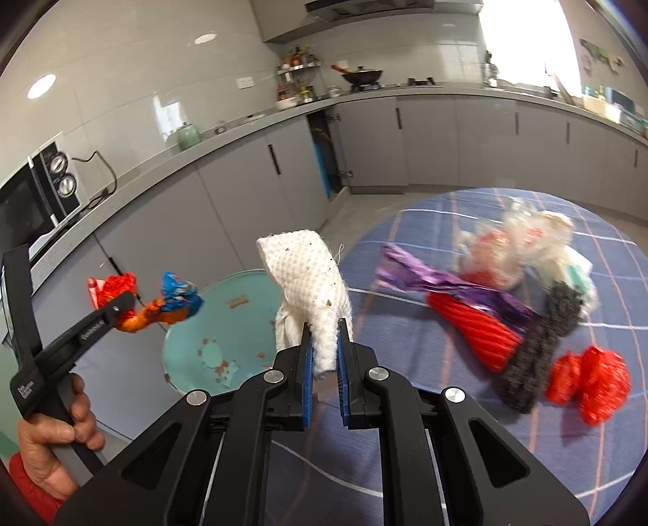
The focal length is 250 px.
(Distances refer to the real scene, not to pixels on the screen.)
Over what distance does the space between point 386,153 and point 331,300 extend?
1.753 metres

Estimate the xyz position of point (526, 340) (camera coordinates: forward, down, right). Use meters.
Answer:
(0.147, 0.062, 0.169)

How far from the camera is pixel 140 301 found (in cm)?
57.6

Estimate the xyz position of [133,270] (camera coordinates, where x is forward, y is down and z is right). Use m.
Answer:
(0.552, 0.014, -0.516)

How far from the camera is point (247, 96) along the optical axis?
1.500m

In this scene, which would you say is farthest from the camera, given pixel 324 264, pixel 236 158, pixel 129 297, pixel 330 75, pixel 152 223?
pixel 330 75

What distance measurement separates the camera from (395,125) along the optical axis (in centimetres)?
144.0

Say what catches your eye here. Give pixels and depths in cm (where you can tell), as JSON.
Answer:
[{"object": "counter", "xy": [243, 126], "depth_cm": 81.8}, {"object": "microwave", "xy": [37, 202]}, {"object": "table", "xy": [465, 384]}, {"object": "white cloth", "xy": [312, 279], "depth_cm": 12.9}, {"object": "bin", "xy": [195, 336], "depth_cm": 36.8}]

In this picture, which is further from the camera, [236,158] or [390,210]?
[390,210]

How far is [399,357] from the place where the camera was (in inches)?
7.92

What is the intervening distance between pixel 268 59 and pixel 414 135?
55.59 inches

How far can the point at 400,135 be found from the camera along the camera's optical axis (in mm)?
1473

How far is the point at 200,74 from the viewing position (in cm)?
109.9

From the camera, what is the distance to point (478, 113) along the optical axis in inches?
44.33

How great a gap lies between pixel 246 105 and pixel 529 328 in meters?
1.963

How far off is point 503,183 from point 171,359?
6.429ft

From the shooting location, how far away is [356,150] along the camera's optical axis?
5.517 feet

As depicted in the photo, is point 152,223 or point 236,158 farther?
point 236,158
